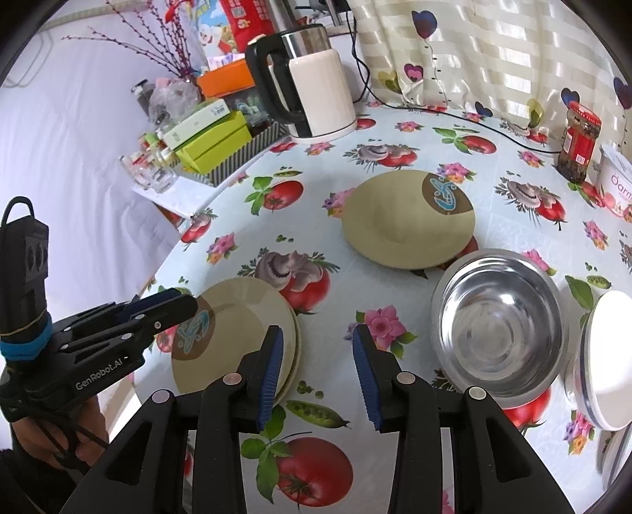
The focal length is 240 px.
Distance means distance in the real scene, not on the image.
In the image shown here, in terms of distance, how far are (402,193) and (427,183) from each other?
0.118 ft

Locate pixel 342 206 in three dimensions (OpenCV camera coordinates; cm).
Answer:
(3.5, -8.0, 30.3)

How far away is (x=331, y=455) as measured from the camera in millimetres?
153

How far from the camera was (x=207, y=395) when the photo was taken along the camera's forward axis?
66 mm

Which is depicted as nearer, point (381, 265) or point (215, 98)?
point (381, 265)

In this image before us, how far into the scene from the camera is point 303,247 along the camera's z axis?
282 mm

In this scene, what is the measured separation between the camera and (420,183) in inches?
10.49

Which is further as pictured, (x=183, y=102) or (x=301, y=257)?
(x=183, y=102)

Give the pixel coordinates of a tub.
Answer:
[620, 186]

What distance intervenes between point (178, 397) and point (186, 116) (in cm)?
79.5

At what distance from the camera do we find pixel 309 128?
15.77 inches

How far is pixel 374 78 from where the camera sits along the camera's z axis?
410 millimetres

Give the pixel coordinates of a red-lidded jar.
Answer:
(581, 146)

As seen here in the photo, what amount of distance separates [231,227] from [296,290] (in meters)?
0.167

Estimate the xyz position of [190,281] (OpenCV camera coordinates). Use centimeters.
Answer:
(-17.9, 1.7, 31.6)

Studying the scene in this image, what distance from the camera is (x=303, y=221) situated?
308 mm

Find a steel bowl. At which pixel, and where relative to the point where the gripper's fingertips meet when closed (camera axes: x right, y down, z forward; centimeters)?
(500, 324), offset (16.3, 1.3, 3.7)

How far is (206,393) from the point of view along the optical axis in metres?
0.067

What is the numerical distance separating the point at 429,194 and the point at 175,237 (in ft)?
3.782

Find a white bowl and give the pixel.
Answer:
(608, 360)

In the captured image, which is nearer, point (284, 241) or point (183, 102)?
point (284, 241)
